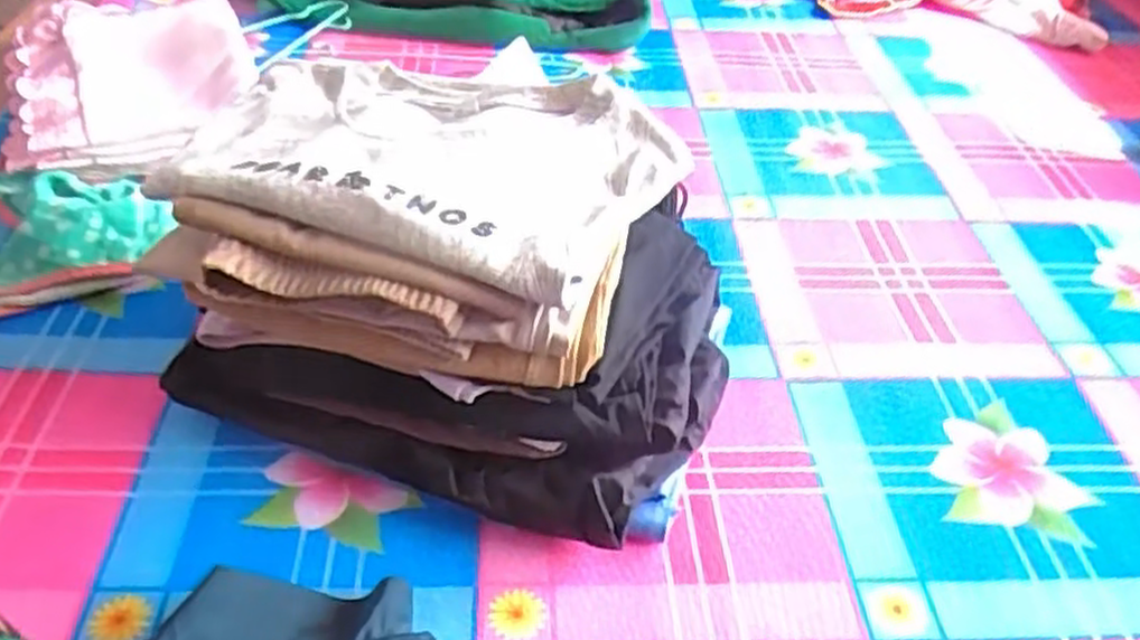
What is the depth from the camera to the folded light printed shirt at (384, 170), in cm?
58.7
